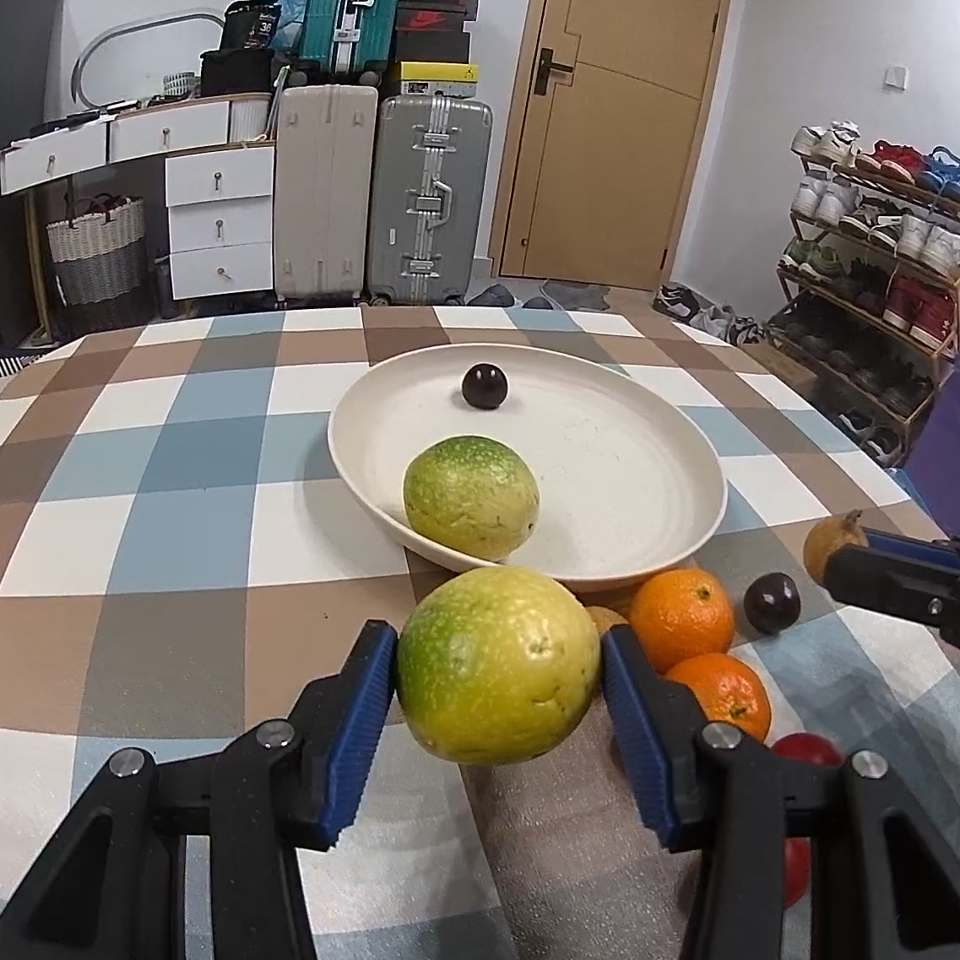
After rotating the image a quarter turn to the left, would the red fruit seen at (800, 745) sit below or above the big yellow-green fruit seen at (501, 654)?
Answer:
Above.
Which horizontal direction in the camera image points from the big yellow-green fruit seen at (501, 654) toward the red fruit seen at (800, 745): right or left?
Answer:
Right.
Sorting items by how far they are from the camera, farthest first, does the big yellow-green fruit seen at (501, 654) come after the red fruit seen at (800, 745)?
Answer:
Yes.
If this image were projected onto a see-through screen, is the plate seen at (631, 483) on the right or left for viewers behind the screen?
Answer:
Left.
